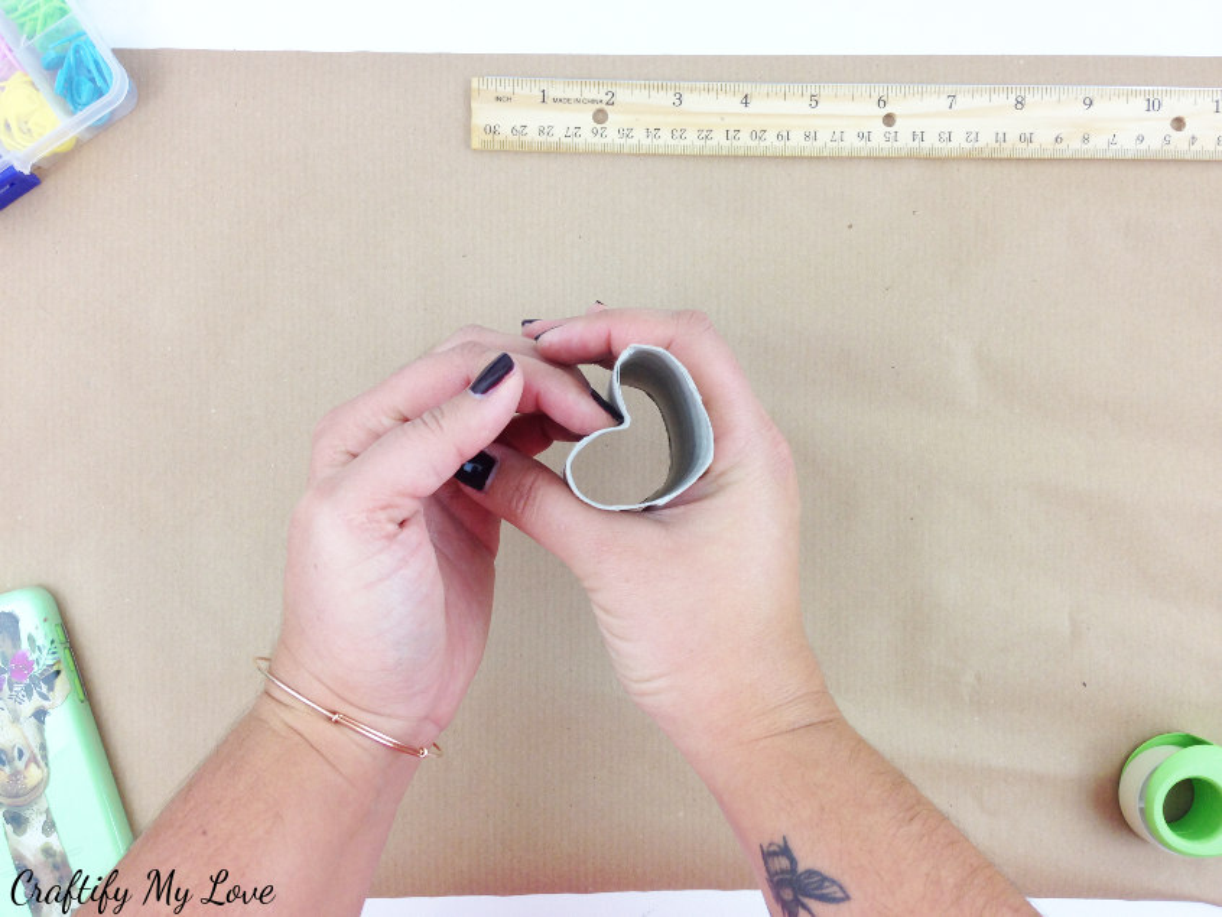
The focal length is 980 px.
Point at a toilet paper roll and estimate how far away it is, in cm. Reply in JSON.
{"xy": [673, 416], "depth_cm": 30.9}
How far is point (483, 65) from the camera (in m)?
0.368
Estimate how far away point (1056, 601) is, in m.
0.363
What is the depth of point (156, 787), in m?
0.352
